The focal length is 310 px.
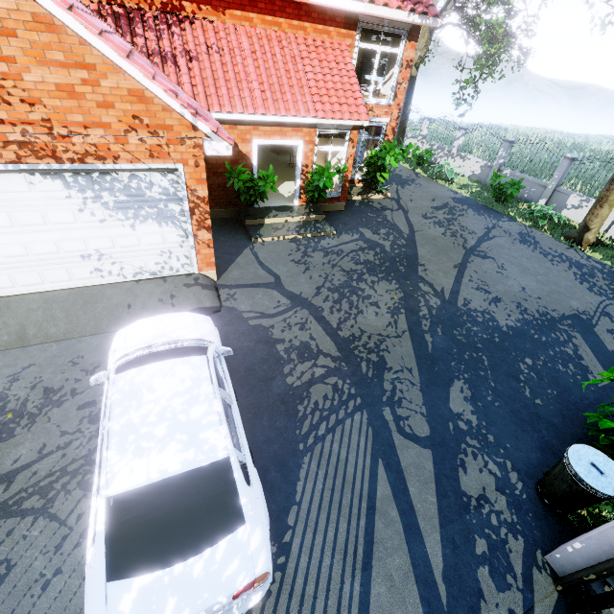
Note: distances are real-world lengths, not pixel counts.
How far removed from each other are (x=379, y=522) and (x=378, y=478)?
57cm

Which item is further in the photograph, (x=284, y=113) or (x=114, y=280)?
(x=284, y=113)

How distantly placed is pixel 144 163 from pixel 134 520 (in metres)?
5.75

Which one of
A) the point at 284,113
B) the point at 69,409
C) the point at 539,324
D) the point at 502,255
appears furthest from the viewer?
the point at 502,255

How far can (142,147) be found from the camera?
224 inches

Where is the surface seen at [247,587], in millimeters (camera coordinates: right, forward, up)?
(-543, 2779, -2540)

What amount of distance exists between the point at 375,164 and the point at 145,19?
885cm

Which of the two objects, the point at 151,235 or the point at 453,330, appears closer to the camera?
the point at 151,235

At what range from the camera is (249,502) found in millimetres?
3188

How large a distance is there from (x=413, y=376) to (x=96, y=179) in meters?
7.21

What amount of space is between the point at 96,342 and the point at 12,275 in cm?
227

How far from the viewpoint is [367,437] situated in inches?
199

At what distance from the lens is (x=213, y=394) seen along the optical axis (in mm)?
3756

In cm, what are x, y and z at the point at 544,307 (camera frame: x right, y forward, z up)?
(666, 861, -1)

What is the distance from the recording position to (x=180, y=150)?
234 inches

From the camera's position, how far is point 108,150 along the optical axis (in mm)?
5516

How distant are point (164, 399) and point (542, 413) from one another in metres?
6.55

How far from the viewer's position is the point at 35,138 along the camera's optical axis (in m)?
5.05

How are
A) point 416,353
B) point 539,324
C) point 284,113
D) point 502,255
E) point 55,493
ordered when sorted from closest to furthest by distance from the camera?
point 55,493 → point 416,353 → point 539,324 → point 284,113 → point 502,255

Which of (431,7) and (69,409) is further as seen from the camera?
(431,7)

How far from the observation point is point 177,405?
11.7ft

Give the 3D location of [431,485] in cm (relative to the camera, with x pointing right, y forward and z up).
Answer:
(185, 456, -266)

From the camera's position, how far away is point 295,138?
407 inches
